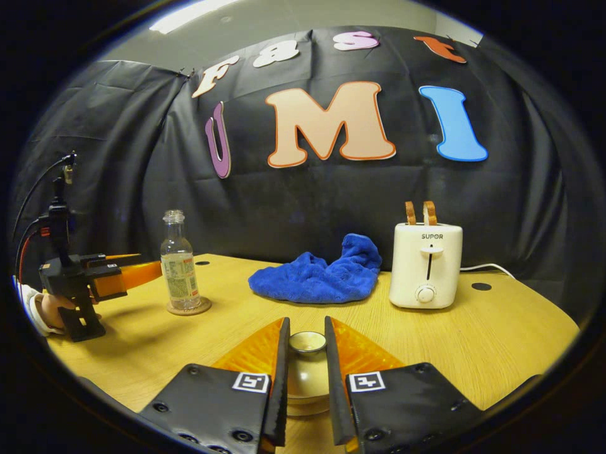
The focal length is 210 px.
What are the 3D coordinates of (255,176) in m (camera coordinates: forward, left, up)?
(0.663, 0.164, 0.195)

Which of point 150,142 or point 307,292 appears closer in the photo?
point 307,292

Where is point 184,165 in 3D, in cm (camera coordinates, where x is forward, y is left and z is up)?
(76.8, 53.7, 31.7)

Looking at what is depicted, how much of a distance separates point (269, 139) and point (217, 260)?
533 mm

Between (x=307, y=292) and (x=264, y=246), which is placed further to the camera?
(x=264, y=246)

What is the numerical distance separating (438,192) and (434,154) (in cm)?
12.4

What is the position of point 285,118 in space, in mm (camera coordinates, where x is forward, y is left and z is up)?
(577, 60, 405)

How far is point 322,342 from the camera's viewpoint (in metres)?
0.106

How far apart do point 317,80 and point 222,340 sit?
82.9cm

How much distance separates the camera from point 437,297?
0.282 meters

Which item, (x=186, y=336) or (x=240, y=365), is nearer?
(x=240, y=365)

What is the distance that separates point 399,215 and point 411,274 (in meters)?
0.262

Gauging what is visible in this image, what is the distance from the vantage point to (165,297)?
35.2cm

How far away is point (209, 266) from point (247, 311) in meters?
0.382

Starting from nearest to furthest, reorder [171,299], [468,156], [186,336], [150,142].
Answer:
[186,336] < [171,299] < [468,156] < [150,142]

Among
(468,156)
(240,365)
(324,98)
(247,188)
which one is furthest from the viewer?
(247,188)

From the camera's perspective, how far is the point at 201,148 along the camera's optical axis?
0.718 m

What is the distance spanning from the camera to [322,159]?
0.568 m

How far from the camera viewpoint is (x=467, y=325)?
0.207 m

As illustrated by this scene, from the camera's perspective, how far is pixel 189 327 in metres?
0.243

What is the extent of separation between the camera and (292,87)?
0.559 meters

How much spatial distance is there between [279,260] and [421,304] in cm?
50.4

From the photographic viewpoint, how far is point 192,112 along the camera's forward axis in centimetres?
72.9
